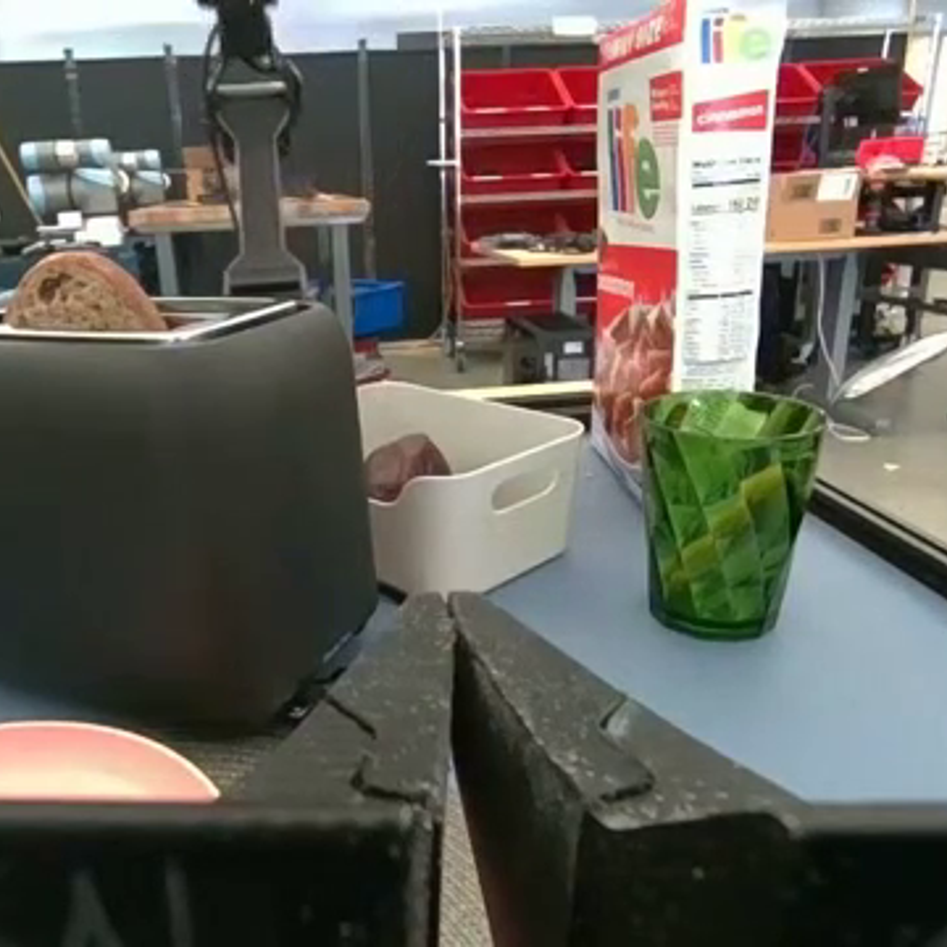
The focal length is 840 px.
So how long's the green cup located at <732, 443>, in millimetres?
Around 130 mm long.
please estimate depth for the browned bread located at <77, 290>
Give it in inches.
Approximately 14.0 in.
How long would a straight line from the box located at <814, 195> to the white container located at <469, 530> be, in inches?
122.8 in or so.
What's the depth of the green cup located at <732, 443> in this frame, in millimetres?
It's 388 mm away.
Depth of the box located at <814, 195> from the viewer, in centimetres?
About 296.3 cm.
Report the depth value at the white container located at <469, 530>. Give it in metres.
It's roughly 0.459 m from the lens.
